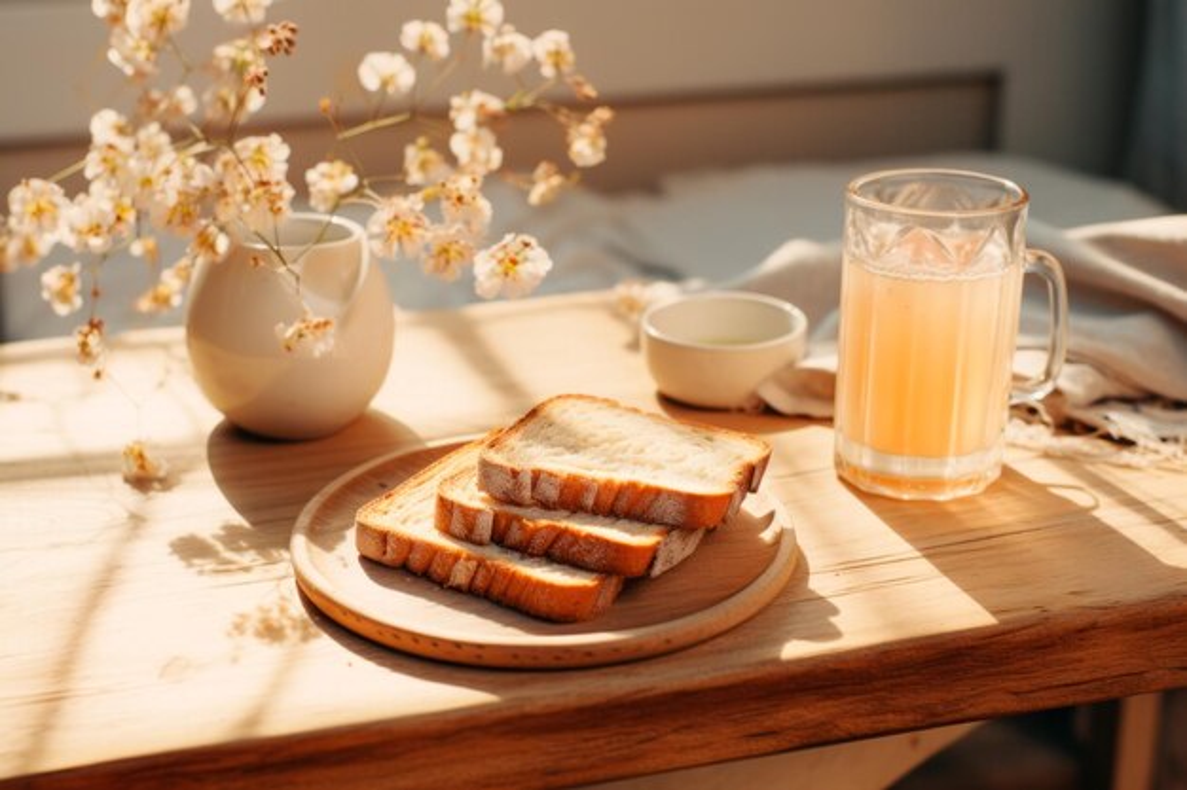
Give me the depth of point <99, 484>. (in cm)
112.4 cm
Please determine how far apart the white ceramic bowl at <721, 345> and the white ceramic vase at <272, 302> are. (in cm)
24.6 cm
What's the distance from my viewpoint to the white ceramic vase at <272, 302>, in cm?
111.3 cm
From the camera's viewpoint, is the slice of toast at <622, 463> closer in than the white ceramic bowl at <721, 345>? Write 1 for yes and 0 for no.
1
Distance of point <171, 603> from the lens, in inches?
39.4 in
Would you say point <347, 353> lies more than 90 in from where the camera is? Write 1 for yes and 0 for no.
0
